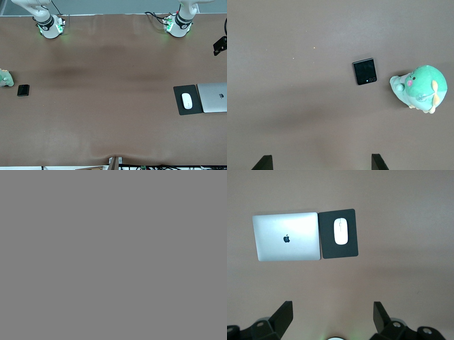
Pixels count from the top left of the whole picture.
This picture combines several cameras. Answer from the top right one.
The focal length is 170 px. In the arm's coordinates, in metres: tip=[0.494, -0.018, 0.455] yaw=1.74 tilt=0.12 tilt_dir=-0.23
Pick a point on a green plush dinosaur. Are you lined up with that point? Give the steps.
Green plush dinosaur: at (419, 88)
Going straight down, the gripper lands at: (335, 84)
Error right in the picture ≈ 0.225 m
Error up in the picture ≈ 0.016 m (measured in the arm's xy plane; from this camera angle, the point appears below the landing spot)
Picture right, in the arm's axes = (cos(yaw), sin(yaw)) = (cos(1.74), sin(1.74)) = (-0.168, 0.986)
Picture up, in the arm's axes = (-sin(yaw), cos(yaw)) = (-0.986, -0.168)
Move = error right · picture right + error up · picture up = 0.225 · (-0.168, 0.986) + 0.016 · (-0.986, -0.168) = (-0.054, 0.219) m
New position = tip + move = (0.494, -0.018) + (-0.054, 0.219) = (0.440, 0.201) m
Distance to move = √((-0.054)² + 0.219²) = 0.226 m
Lined up (within 0.02 m)? 0.226 ≥ 0.02, so no
